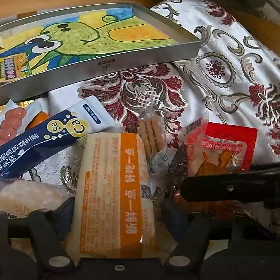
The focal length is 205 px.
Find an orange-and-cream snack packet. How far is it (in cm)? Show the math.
Location: (114, 197)
Edges: (75, 197), (149, 194)
Size in the image = sqrt((149 - 75)^2 + (197 - 194)^2) = 74 px
Actual size: about 5.2 cm
Distance = focal length * actual size / size in the image = 205 * 5.2 / 74 = 14.4 cm
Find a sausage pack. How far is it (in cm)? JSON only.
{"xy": [8, 126], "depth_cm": 20.2}
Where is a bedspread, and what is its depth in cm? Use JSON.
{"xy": [240, 79], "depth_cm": 28.4}
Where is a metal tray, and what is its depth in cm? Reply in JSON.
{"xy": [90, 74], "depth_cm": 25.5}
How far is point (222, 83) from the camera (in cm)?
31.0
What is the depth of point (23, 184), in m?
0.15
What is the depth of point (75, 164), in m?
0.19
